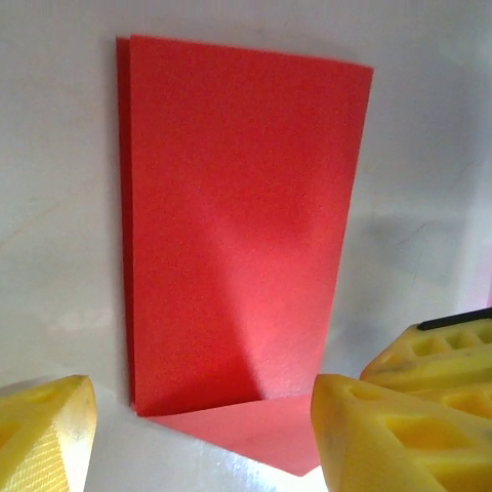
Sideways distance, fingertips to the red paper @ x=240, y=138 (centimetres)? right: 1.1 cm
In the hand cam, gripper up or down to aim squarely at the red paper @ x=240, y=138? up
